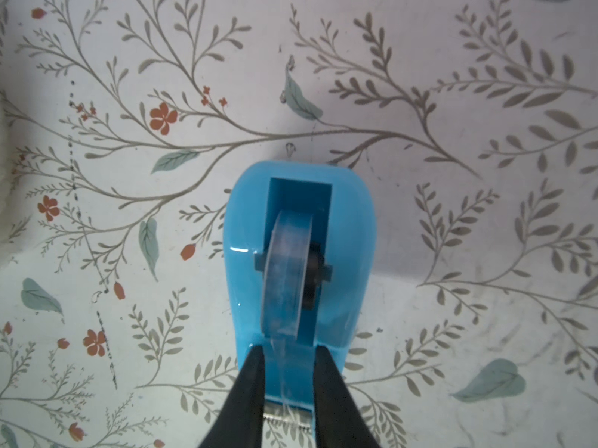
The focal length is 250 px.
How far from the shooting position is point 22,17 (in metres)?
0.135

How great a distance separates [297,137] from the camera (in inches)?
4.88

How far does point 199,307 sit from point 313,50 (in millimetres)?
138

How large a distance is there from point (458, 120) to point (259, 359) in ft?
0.411

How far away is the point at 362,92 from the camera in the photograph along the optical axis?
0.119 m

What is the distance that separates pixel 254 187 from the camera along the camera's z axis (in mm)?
86

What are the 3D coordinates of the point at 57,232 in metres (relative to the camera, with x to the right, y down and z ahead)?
(-0.146, 0.005, 0.145)

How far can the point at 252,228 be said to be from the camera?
0.285 feet

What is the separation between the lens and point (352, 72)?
0.389ft

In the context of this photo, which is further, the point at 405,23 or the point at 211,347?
the point at 211,347

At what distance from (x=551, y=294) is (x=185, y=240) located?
179mm

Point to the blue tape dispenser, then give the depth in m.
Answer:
(350, 252), 0.084 m

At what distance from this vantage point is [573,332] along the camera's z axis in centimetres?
11.9

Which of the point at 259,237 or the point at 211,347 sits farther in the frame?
the point at 211,347

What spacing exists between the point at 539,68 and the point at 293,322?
142 mm

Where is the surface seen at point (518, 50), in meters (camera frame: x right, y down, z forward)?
(0.094, -0.070, 0.111)

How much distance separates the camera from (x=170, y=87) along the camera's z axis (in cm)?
12.9
